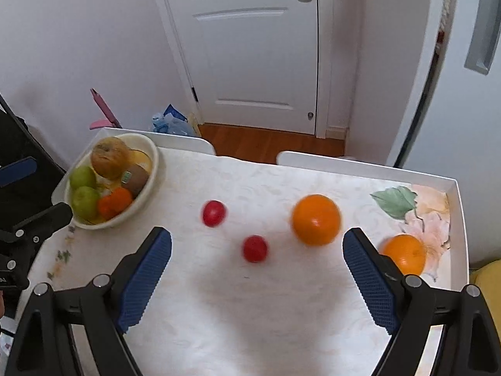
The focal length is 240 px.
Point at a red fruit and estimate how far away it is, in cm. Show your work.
Position in the image: (214, 213)
Edges: (209, 227), (218, 200)
Size in the image = √((218 - 209)² + (227 - 200)²) = 28 px
Physical size ≈ 3.6 cm
Distance from the camera = focal length · physical size / size in the image = 240 · 3.6 / 28 = 30.9 cm
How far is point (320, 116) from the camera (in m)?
1.305
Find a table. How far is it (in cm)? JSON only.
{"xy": [254, 329], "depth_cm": 21.4}
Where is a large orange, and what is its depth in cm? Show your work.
Position in the image: (316, 219)
Edges: (316, 194), (316, 246)
Size in the image = 246 - 194 = 52 px
Physical size ≈ 5.8 cm
Distance from the camera = focal length · physical size / size in the image = 240 · 5.8 / 52 = 26.8 cm
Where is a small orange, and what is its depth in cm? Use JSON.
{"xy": [405, 253], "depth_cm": 20.4}
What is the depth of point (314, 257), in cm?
26.1
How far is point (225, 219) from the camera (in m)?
0.309
